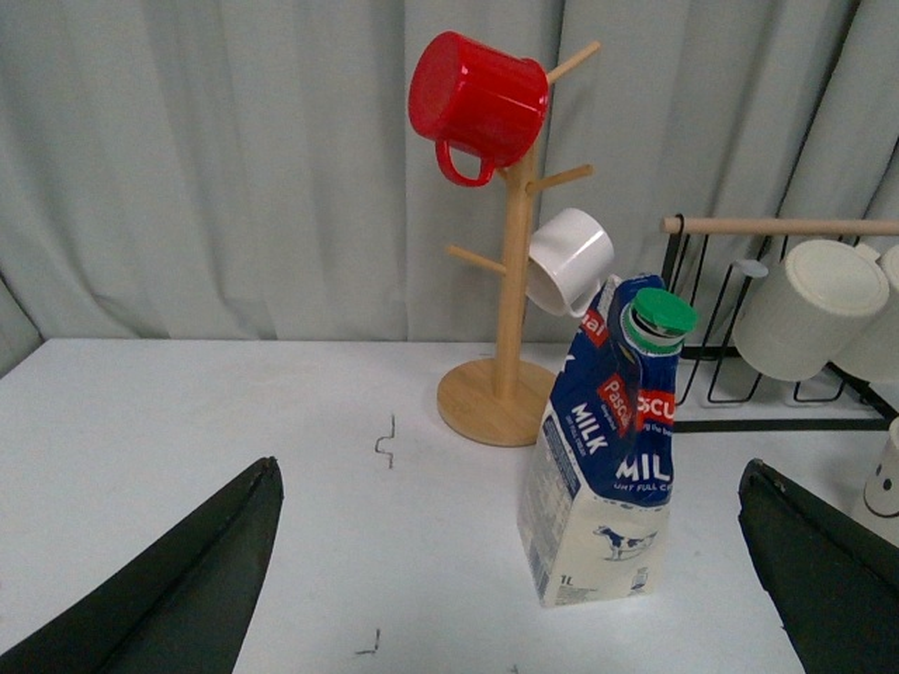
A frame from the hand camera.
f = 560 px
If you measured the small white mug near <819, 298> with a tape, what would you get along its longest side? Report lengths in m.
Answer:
about 0.129 meters
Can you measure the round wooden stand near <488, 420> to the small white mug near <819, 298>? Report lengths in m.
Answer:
about 0.276 meters
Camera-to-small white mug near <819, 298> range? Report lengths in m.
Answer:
about 0.413 meters
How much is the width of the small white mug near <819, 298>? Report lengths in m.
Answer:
about 0.077 meters
